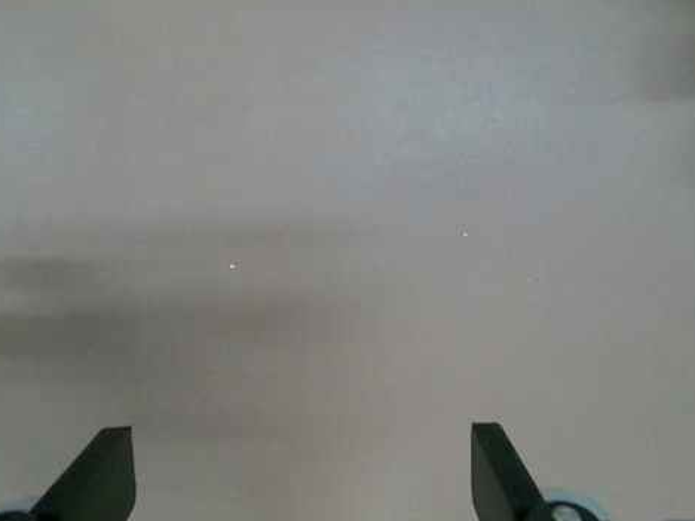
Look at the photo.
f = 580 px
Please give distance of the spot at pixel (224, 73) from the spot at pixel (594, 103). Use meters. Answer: 0.374m
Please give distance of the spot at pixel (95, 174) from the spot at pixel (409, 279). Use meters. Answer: 0.346m
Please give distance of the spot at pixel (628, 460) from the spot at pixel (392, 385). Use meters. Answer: 0.271m
